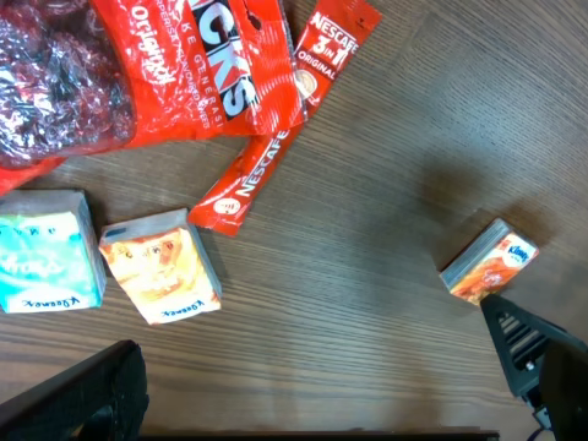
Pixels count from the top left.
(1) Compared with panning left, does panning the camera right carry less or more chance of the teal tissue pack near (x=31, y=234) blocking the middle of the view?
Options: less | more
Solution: less
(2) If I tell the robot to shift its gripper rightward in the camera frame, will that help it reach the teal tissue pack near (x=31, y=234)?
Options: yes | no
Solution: no
